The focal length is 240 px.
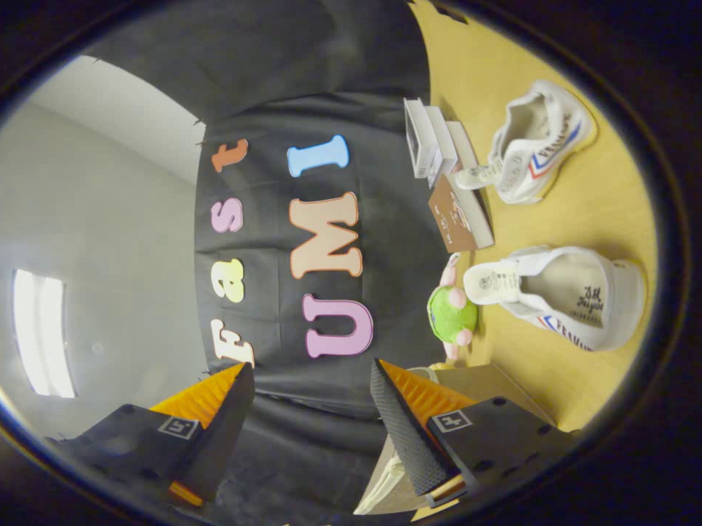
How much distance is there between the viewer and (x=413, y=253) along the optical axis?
911 millimetres

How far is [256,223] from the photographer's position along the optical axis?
109.1 centimetres

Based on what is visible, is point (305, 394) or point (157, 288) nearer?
point (305, 394)

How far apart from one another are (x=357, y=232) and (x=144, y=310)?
1385 mm

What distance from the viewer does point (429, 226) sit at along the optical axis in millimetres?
889

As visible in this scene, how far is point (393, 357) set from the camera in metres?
0.915

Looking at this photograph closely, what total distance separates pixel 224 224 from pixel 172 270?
0.651 m

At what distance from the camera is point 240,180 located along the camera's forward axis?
1127mm

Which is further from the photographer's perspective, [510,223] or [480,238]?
[480,238]

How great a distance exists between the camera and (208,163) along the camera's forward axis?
1187mm

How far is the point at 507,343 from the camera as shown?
0.323 metres

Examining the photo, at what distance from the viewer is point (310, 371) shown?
0.998 m

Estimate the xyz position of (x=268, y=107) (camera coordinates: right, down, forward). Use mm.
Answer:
(-400, -994, 987)

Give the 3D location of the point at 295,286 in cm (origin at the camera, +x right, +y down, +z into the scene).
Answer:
(-24.1, 11.6, 103.0)

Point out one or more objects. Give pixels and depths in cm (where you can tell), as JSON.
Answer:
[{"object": "brown book", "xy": [458, 215], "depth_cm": 47.0}, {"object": "yellow wooden table", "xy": [579, 219]}, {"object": "lamp", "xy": [42, 332]}]

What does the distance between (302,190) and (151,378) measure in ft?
5.244

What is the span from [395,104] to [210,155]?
1.136 m
